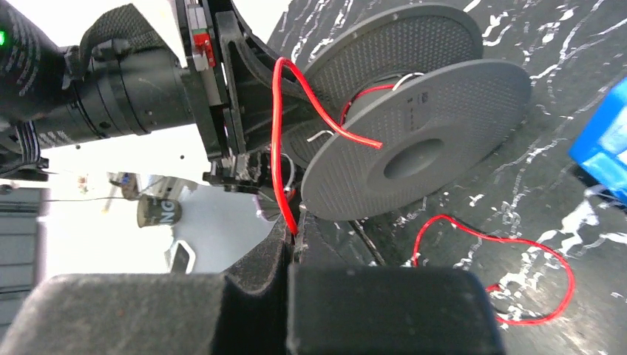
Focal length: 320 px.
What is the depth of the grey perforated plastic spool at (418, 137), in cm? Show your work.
Physical size ≈ 17.9 cm
Edge pixels: (307, 206), (525, 72)
Apparent size = √((525 - 307)² + (206 - 72)²) = 256 px
Distance = focal length · physical size / apparent size = 320 · 17.9 / 256 = 22.4 cm
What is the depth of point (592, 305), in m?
0.254
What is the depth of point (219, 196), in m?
0.719
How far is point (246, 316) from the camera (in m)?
0.045
